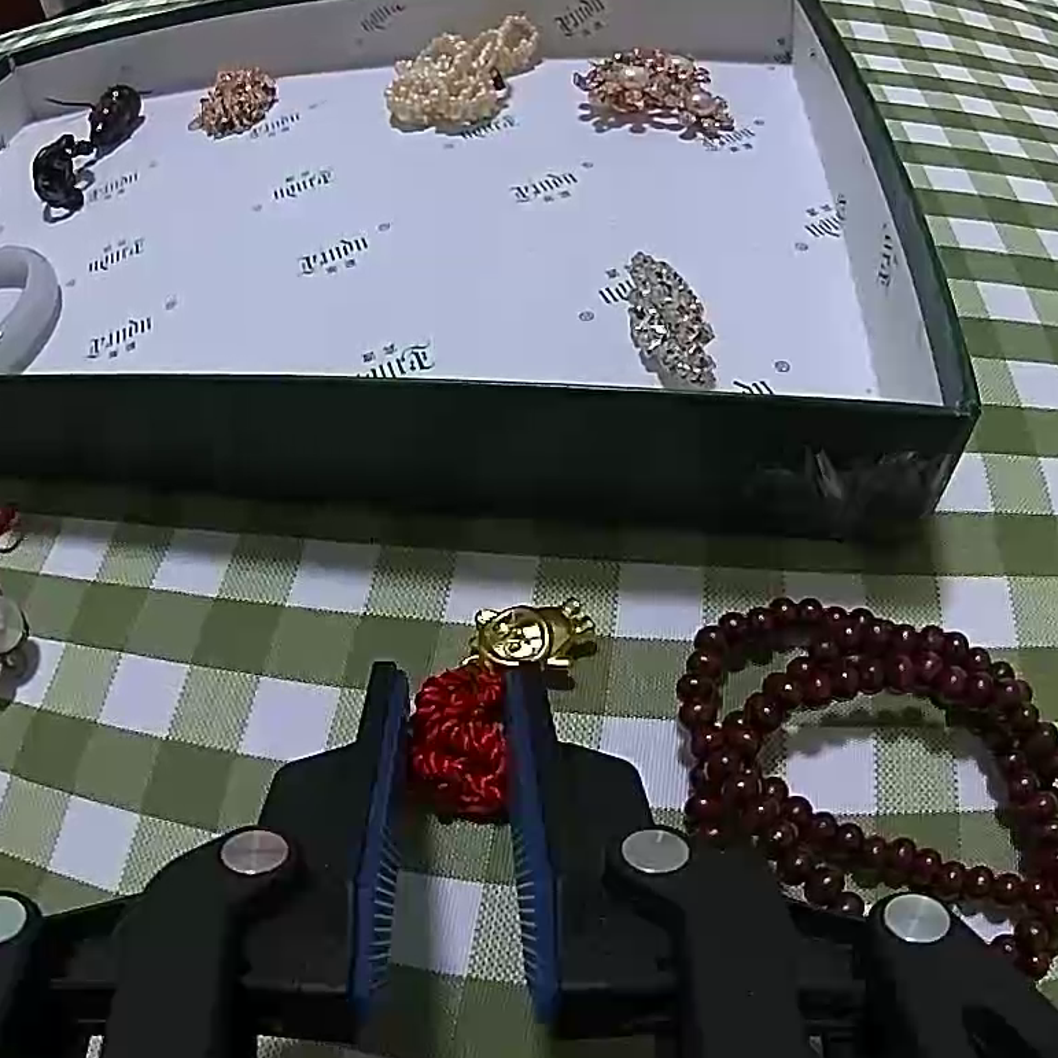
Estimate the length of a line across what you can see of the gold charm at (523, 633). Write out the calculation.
Real span ≈ 2.0 cm
Edge pixels: (474, 624), (596, 646)
Span in pixels = sqrt((596 - 474)^2 + (646 - 624)^2) = 124 px
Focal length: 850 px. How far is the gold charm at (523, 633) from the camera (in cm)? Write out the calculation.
Distance = focal length * real span / span in pixels = 850 * 2.0 / 124 = 13.7 cm
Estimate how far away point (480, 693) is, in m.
0.12
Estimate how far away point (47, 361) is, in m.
0.20
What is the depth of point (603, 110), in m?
0.24
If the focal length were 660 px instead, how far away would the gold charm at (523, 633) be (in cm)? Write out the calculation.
Distance = focal length * real span / span in pixels = 660 * 2.0 / 124 = 10.6 cm
